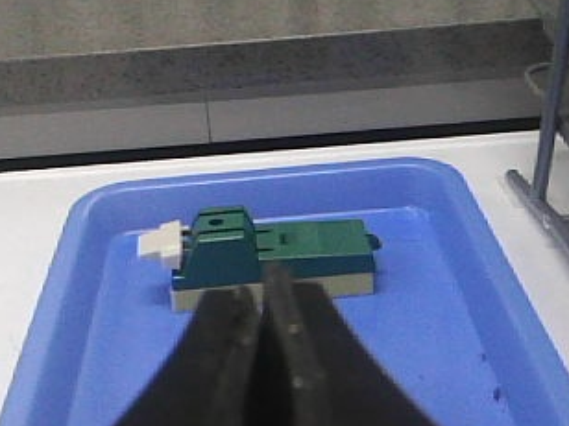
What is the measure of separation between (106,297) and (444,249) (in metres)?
0.215

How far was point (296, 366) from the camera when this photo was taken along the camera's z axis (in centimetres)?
9.5

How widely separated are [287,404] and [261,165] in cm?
62.0

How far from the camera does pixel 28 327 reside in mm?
542

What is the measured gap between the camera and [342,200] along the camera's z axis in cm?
64.0

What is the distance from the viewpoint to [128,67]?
69.7 centimetres

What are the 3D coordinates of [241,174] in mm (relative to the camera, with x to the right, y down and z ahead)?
(-31, -27, 638)

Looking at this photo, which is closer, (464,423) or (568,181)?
(464,423)

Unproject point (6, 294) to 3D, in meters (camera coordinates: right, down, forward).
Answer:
(-0.175, 0.051, 0.575)

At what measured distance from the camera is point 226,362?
98 mm

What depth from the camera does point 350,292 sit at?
543mm

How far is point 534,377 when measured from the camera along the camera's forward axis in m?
0.438

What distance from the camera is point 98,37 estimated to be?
0.720m

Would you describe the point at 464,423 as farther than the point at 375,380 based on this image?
Yes

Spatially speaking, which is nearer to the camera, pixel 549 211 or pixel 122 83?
pixel 549 211

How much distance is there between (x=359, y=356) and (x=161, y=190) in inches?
21.17

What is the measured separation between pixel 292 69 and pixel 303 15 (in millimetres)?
60

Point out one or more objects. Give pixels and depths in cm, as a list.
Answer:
- blue tray [518, 345]: 46.2 cm
- green block [272, 251]: 53.9 cm
